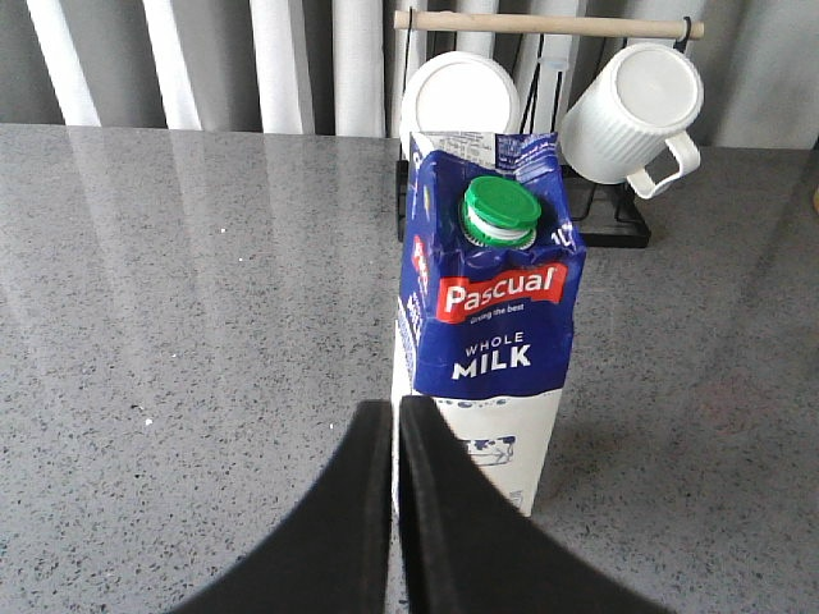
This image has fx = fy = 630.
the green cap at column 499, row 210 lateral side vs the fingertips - right
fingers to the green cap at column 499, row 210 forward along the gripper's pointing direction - 13 cm
